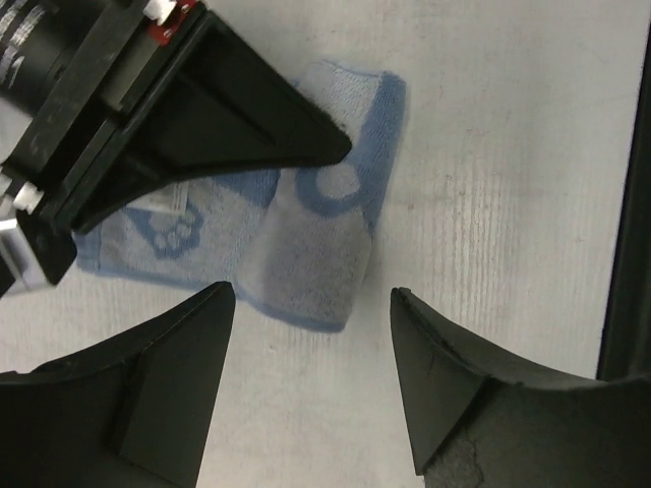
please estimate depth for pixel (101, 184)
Roughly 14.9 cm.
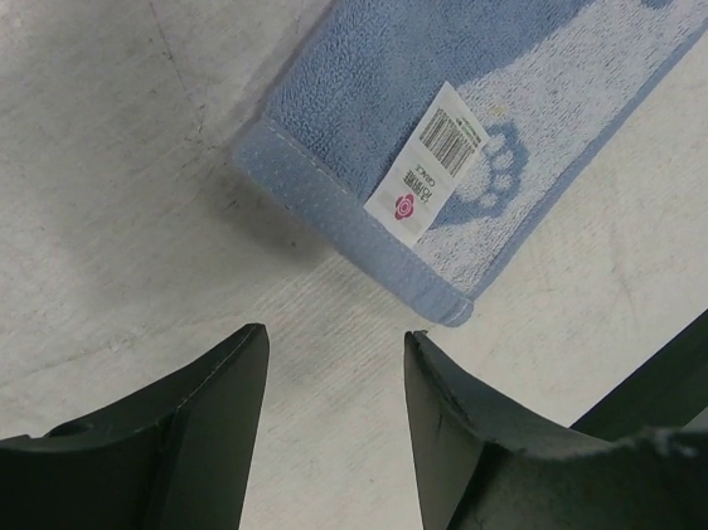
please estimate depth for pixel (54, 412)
Roughly 16.0 cm.
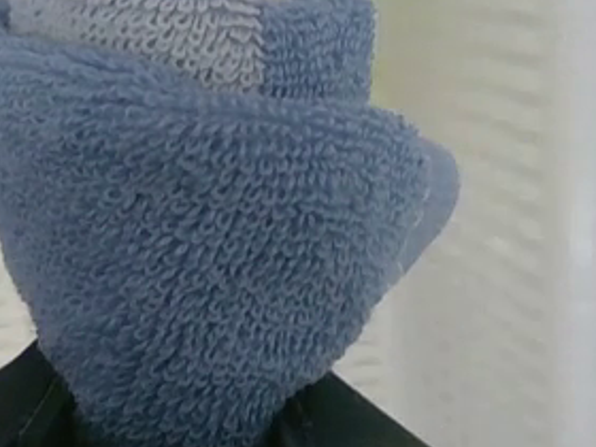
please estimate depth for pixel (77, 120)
Roughly 8.2 cm.
